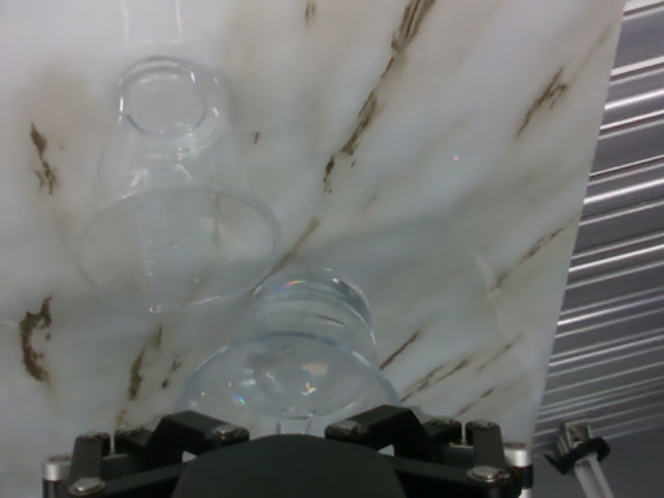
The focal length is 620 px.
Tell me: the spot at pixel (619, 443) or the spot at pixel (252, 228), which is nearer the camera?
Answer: the spot at pixel (252, 228)
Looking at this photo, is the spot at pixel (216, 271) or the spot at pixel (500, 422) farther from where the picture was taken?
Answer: the spot at pixel (500, 422)
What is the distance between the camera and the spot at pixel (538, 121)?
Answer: 345 mm
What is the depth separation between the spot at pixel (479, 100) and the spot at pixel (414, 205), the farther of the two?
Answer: 53 mm
